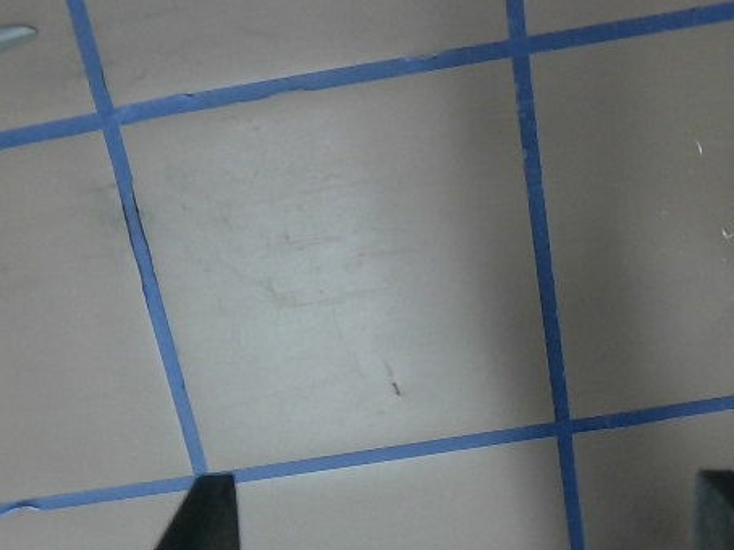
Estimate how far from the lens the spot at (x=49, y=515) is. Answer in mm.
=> 500
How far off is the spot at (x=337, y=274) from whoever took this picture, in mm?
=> 459
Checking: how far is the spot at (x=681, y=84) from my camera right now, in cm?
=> 42.5
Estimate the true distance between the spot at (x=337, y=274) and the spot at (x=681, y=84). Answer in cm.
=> 22.9
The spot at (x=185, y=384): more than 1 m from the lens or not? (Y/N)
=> N.
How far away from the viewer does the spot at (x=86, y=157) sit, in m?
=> 0.459
